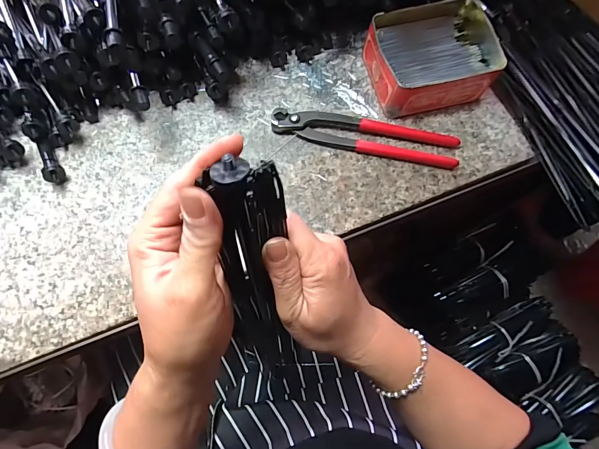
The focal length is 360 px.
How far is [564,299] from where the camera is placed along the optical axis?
125.0cm

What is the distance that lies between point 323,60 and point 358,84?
51 mm

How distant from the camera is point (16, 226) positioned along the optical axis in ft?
1.112

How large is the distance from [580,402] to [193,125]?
3.770 feet

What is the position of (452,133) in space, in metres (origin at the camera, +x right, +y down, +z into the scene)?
(0.165, -0.098, 0.401)

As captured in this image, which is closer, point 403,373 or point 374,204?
point 403,373

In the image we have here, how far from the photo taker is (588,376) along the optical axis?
92.7 cm

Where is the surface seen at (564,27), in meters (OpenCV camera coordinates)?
(0.310, -0.230, 0.446)

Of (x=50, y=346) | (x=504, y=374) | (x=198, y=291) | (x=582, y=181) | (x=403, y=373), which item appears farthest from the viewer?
(x=504, y=374)

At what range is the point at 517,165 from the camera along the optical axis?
397 mm

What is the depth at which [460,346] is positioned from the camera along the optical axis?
2.993 ft

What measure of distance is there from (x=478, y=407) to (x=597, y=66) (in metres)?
0.391

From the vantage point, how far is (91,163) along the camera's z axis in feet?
1.203

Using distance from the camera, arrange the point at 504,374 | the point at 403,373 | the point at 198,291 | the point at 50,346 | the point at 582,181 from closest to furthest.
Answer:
the point at 198,291 < the point at 403,373 < the point at 50,346 < the point at 582,181 < the point at 504,374

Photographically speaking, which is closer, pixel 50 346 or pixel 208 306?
pixel 208 306

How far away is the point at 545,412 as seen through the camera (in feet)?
2.987

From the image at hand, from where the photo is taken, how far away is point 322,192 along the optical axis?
1.216ft

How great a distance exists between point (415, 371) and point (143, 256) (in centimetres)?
20.6

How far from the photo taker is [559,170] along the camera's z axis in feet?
1.291

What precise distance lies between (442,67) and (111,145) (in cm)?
36.4

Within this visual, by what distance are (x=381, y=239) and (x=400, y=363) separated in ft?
2.638

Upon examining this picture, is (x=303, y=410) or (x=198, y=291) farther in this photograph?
(x=303, y=410)

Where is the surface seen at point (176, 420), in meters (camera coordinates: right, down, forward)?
(-0.073, 0.117, 0.203)
